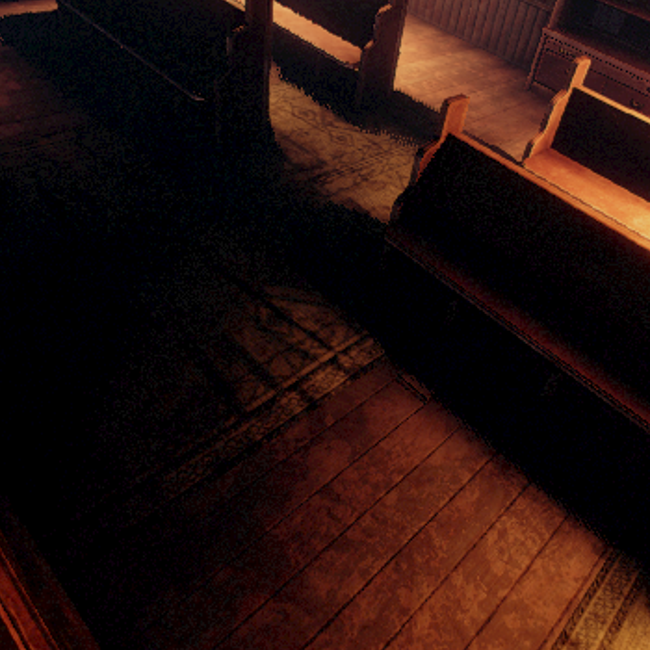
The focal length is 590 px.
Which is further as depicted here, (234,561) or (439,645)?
(234,561)

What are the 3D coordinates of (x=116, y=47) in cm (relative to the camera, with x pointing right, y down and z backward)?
(-221, -304, -661)

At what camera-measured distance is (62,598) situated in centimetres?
229

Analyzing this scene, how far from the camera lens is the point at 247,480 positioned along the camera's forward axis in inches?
126

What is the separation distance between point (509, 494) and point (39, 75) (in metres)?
5.69

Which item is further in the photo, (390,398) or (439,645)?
(390,398)

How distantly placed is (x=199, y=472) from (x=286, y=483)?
1.43ft

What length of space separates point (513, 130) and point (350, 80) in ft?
6.46

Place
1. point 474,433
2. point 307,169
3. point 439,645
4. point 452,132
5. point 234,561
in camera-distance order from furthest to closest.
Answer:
1. point 307,169
2. point 452,132
3. point 474,433
4. point 234,561
5. point 439,645

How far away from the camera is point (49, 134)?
5.23m

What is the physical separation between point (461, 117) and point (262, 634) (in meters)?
3.10

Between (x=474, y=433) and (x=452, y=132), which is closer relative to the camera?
(x=474, y=433)

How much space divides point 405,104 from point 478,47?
263cm

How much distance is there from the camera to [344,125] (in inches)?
231

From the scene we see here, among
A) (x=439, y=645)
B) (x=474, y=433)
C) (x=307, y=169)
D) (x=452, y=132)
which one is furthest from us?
(x=307, y=169)

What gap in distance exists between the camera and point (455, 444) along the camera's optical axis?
11.2ft

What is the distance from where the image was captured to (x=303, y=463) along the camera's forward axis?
3286 millimetres

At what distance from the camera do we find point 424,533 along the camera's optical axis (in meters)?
3.05

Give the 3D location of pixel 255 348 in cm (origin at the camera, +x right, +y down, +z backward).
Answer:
(-39, 12, -376)

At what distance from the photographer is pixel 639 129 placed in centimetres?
434

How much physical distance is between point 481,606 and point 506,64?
7219 millimetres

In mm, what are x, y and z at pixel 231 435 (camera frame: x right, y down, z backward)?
(-466, 571, -3345)

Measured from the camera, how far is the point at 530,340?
334 cm
